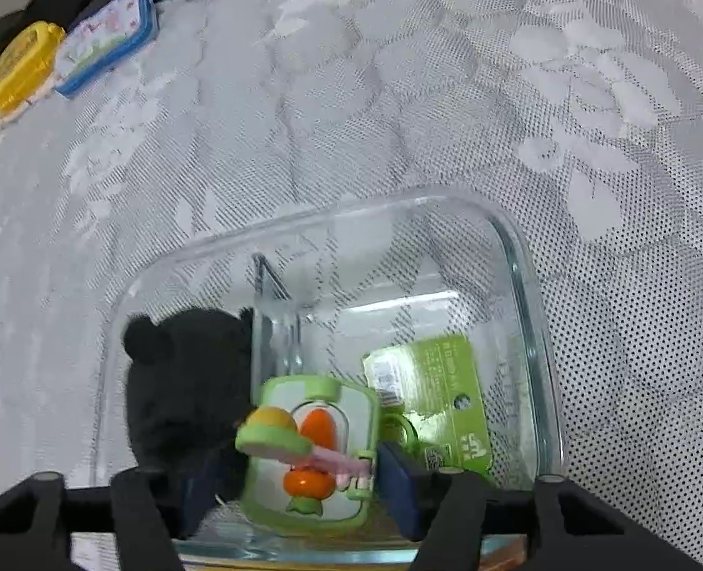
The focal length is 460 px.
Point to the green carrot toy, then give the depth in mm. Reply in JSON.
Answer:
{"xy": [313, 455], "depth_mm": 152}

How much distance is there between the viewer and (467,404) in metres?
0.18

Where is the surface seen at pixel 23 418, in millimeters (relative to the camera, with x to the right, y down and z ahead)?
(-239, 93, 270)

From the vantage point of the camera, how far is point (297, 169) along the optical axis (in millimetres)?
287

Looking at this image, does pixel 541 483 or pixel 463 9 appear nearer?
pixel 541 483

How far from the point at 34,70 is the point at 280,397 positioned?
2.157 ft

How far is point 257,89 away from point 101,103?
22.1cm

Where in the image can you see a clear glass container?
(526, 293)

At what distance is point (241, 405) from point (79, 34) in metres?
0.57

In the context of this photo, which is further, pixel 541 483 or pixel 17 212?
pixel 17 212

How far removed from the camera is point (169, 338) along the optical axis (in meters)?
0.18

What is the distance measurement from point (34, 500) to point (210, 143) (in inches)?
12.04

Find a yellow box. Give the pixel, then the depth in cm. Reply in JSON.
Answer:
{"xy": [24, 65], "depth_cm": 50.0}

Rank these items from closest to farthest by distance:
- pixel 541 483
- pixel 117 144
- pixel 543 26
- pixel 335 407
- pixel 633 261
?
pixel 541 483 → pixel 335 407 → pixel 633 261 → pixel 543 26 → pixel 117 144

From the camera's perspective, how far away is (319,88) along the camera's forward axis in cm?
31.7

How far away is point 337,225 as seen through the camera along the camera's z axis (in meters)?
0.26

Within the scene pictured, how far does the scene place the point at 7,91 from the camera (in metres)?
0.51

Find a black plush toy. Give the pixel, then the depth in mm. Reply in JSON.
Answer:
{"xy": [183, 393], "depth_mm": 166}

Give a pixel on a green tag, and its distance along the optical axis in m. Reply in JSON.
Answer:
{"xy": [432, 400], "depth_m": 0.184}

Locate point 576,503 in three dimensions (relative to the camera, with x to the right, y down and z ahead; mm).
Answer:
(44, 39, 74)

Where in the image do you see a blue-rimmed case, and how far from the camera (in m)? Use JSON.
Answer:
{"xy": [107, 41], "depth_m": 0.446}

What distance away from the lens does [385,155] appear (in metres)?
0.27

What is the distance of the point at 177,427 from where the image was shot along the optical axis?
0.16 meters
